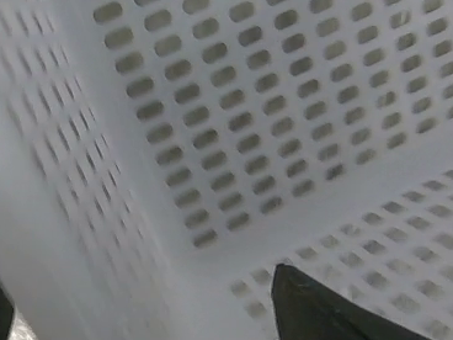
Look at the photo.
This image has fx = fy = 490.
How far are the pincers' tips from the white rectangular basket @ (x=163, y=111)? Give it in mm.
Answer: 72 millimeters, roughly.
